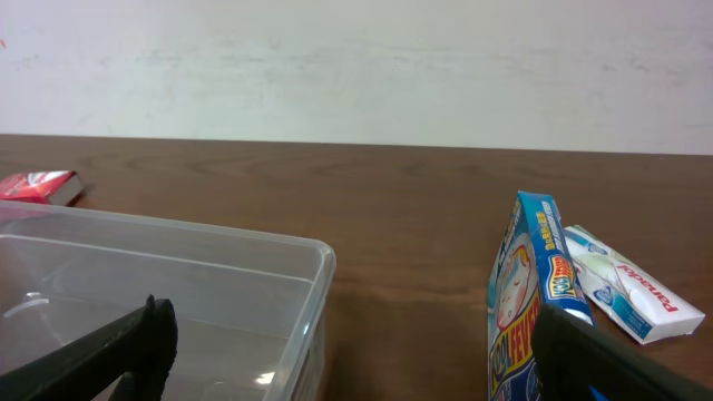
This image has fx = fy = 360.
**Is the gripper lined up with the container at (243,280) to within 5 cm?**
No.

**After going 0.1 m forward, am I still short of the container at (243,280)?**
Yes.

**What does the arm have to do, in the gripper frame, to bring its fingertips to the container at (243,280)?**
8.1 cm to the left / 9.2 cm down / 14.3 cm forward.

